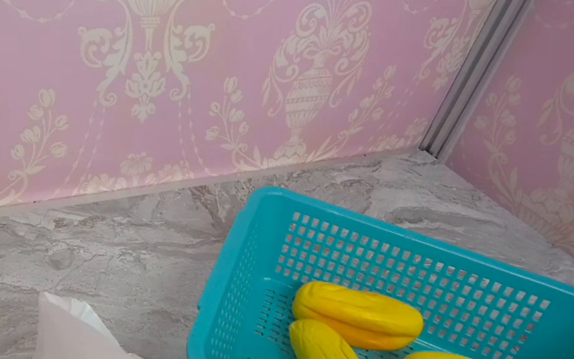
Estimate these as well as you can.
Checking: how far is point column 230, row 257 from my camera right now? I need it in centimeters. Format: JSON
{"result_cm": 45.6}
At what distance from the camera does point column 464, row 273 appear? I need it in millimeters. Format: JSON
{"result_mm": 567}
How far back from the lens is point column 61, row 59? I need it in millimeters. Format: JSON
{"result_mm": 505}
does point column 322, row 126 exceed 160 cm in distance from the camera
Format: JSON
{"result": false}
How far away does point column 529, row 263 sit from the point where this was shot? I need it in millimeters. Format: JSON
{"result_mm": 782}
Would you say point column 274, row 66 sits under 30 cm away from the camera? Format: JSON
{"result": false}
